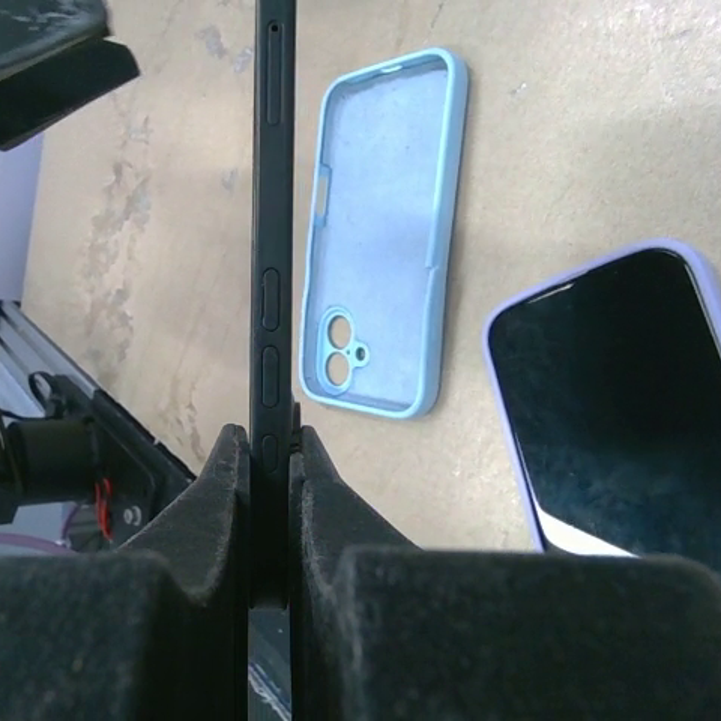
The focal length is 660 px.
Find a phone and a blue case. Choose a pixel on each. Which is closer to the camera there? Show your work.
Phone: at (643, 446), depth ≈ 19.6 cm
Blue case: at (391, 120), depth ≈ 28.8 cm
Depths: 19.6 < 28.8
Answer: phone
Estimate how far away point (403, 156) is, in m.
0.282
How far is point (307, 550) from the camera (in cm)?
7.8
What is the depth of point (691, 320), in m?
0.186
